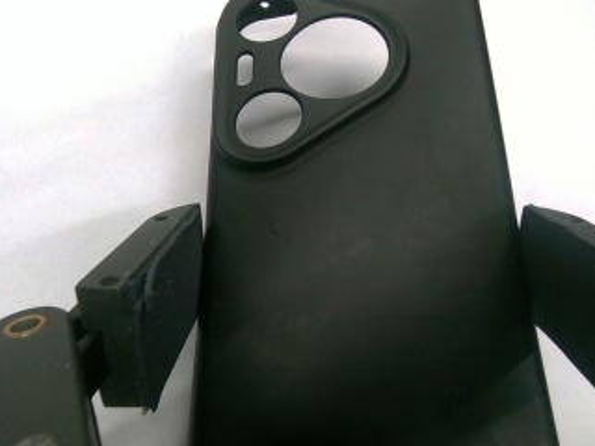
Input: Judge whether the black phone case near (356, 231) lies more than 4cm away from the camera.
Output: Yep
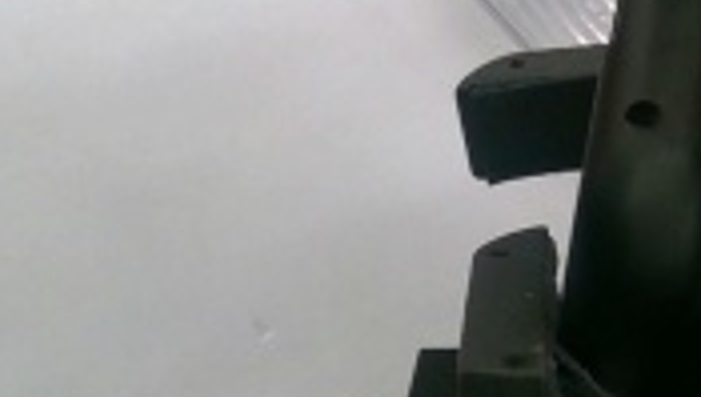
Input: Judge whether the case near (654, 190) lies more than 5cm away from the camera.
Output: Yep
